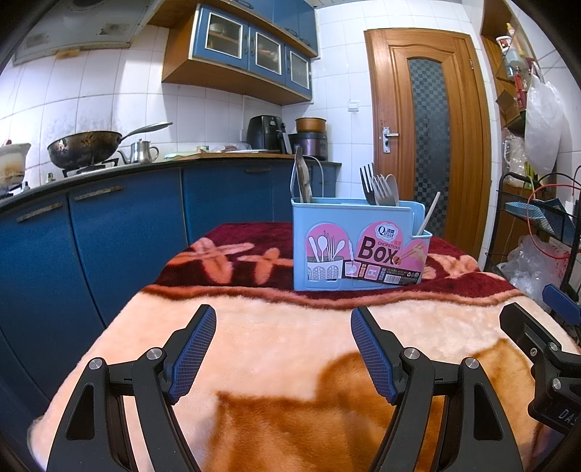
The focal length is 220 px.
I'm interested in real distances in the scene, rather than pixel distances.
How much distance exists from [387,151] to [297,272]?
1358 mm

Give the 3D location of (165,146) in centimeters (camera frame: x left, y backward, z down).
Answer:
(64.8, -99.5, -54.8)

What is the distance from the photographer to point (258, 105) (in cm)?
145.6

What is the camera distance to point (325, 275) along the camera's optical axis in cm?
26.9

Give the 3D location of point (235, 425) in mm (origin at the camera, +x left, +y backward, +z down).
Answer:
(32, -109, 114)

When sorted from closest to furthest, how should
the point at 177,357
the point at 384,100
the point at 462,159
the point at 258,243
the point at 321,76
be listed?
the point at 177,357 < the point at 258,243 < the point at 462,159 < the point at 384,100 < the point at 321,76

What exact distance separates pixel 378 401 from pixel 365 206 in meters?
0.192

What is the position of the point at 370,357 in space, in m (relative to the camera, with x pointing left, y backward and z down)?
(-0.037, -0.084, 0.047)

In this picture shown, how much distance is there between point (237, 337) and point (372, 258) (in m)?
0.177

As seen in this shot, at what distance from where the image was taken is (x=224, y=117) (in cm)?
125.6

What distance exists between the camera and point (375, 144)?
133.0cm

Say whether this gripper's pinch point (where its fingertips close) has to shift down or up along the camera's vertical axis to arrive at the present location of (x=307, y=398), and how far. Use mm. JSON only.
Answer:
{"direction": "down", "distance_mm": 70}

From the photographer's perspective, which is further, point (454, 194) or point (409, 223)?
point (454, 194)

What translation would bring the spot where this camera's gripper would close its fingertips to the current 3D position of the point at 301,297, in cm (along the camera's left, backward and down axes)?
(-1.9, -12.5, 2.2)

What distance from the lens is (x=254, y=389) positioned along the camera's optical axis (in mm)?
139

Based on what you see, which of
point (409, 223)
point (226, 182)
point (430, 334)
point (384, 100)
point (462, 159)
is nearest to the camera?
point (430, 334)

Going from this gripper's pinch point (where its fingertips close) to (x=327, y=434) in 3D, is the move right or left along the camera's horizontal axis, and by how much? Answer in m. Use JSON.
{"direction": "right", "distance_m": 0.026}

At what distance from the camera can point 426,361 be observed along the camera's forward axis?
64 millimetres

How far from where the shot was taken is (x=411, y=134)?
1.144 metres

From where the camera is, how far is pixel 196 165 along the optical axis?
0.685 metres

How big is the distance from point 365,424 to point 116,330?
247 millimetres

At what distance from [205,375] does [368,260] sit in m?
0.214

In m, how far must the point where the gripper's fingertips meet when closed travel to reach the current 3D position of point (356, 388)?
0.085

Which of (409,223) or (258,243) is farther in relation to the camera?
(258,243)

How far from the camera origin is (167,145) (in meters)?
1.002

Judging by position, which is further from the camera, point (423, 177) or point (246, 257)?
point (423, 177)

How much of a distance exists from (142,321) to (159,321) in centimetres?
2.2
